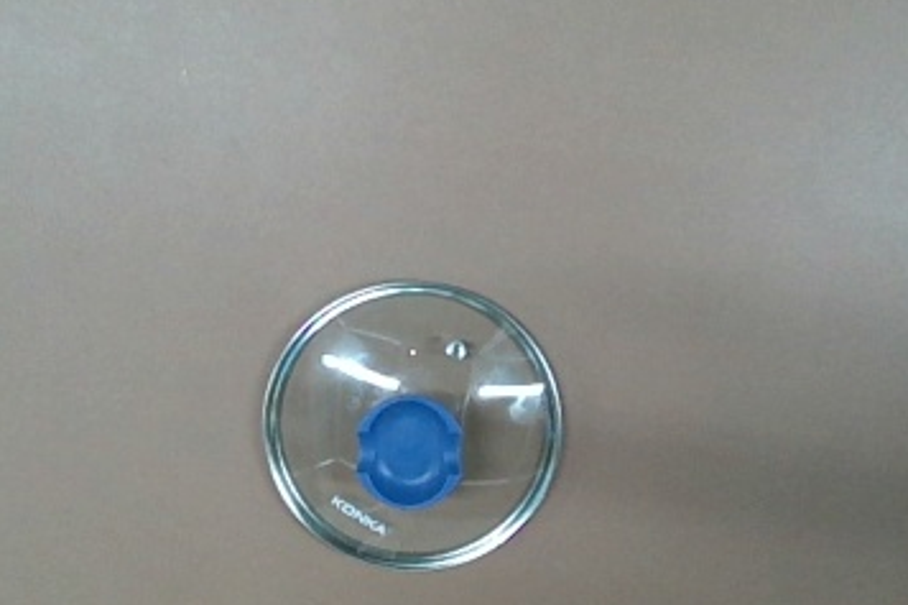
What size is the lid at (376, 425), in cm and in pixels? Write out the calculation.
Real size ≈ 17.1 cm
Edges: (266, 425), (559, 425)
Size in the image = 559 - 266 = 293 px
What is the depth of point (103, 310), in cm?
56.6
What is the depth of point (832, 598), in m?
0.599
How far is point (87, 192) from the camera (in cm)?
55.6
